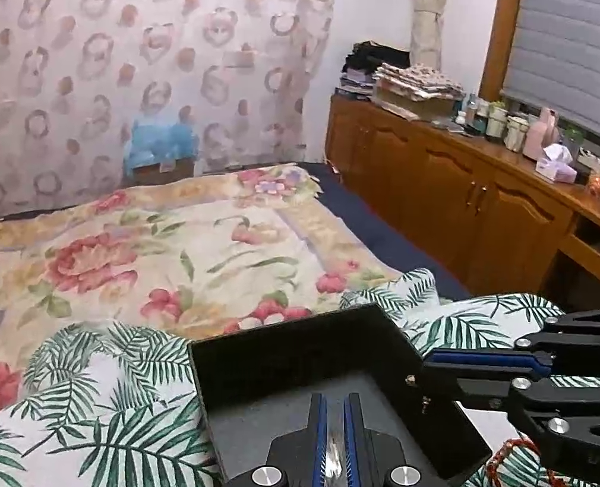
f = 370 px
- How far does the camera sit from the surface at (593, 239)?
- 942 millimetres
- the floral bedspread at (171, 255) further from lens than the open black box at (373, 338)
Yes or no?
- yes
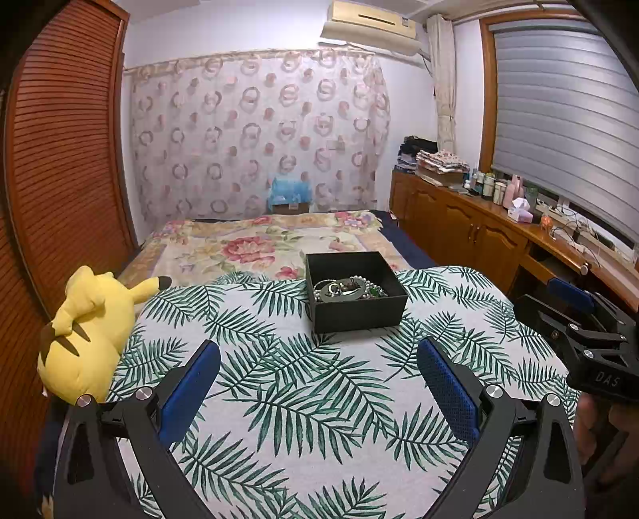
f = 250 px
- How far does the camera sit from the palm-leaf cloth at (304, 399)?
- 244 millimetres
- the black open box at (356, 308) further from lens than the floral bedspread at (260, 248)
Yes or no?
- no
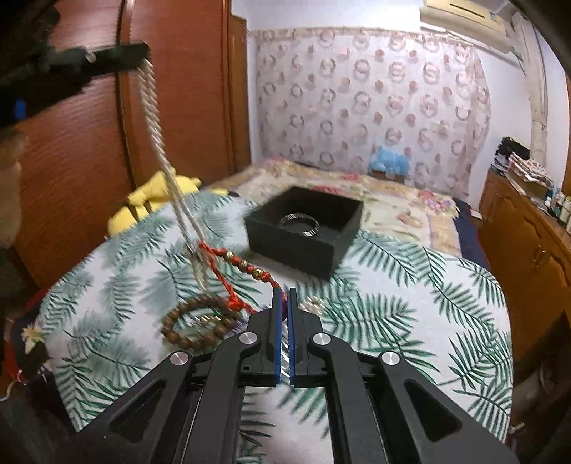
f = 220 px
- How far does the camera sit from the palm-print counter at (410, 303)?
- 223 millimetres
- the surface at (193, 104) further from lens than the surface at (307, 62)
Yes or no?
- no
